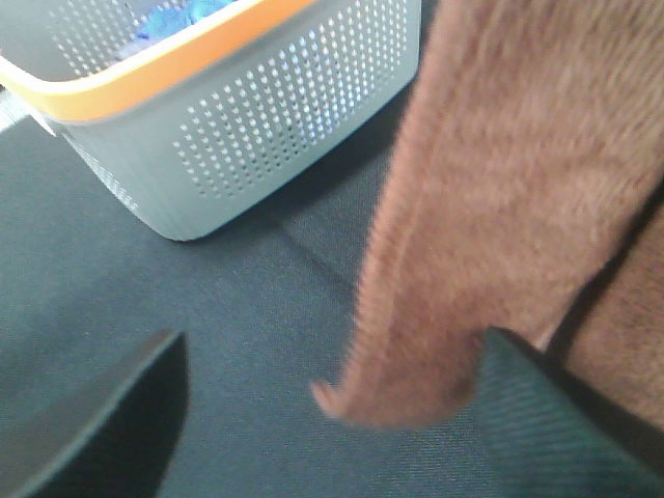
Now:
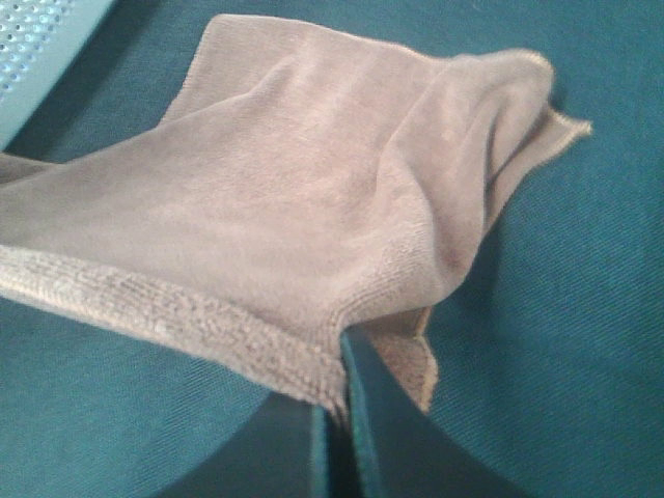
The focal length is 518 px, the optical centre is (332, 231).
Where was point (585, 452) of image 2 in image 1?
out of view
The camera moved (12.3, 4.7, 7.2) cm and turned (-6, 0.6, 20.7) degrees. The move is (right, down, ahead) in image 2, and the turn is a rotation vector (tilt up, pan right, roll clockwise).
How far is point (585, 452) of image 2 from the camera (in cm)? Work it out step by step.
In image 1: out of view, so can't triangulate
Depth by eye ≈ 21.5 cm
